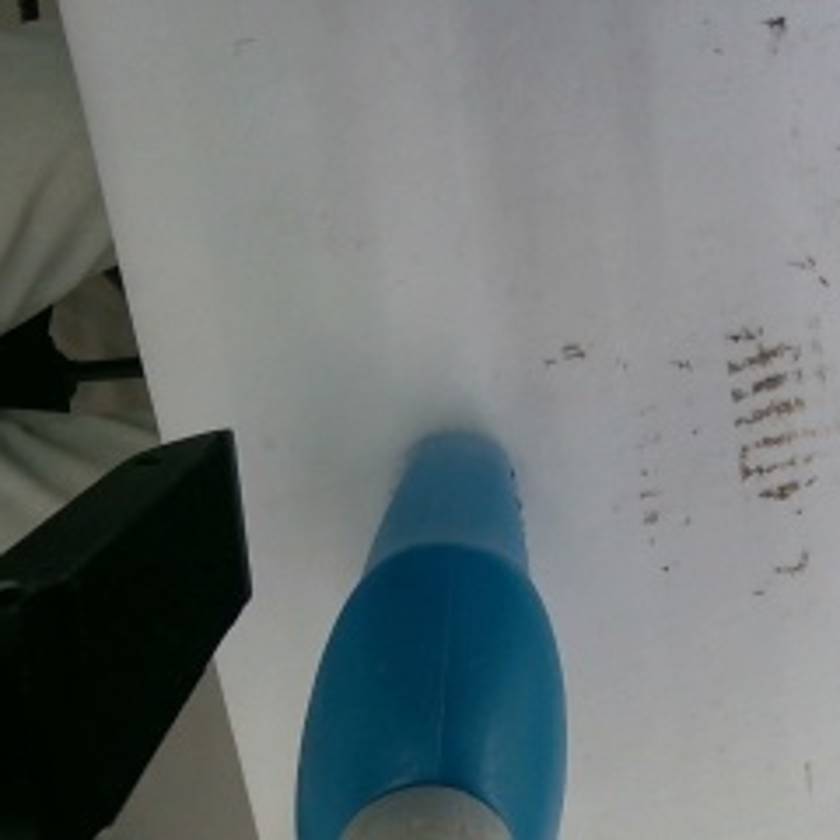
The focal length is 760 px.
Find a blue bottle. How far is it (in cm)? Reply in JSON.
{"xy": [435, 729], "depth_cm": 13.3}
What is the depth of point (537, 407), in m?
0.300
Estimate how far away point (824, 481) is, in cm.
31.2
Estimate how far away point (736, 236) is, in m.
0.294
